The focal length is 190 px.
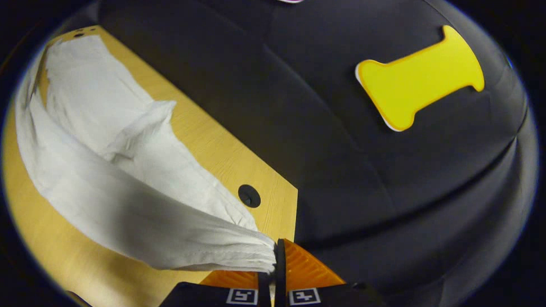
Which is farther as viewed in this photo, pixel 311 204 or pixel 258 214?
pixel 311 204

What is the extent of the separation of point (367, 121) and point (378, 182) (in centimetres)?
21.5

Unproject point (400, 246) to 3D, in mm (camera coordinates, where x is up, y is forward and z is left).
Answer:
(-284, 337, -355)

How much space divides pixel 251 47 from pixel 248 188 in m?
0.32

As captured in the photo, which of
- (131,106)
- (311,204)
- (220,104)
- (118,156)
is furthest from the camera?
(311,204)

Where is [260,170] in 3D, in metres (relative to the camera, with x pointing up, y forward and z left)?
(-0.049, 0.454, 0.031)

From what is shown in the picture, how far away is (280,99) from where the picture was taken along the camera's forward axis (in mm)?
341

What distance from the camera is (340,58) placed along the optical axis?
0.819ft

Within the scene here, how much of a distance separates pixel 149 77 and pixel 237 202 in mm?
405

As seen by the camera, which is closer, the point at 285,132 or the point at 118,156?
the point at 118,156

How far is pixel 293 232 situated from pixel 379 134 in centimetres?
31.3

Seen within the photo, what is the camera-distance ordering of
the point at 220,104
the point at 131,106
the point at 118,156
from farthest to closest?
the point at 220,104 → the point at 131,106 → the point at 118,156

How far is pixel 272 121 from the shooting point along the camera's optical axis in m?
0.39

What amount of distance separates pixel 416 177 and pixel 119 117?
0.69 meters

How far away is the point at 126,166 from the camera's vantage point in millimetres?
191

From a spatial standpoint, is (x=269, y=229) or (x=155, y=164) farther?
(x=269, y=229)

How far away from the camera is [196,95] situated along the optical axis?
1.278 feet

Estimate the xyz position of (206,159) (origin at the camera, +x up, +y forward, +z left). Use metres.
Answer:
(-0.014, 0.337, 0.130)

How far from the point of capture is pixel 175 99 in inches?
14.56

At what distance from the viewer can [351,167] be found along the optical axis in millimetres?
413

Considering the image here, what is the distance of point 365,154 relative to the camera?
1.231 feet

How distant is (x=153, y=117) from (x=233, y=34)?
22.5 cm

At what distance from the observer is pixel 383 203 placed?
452 millimetres
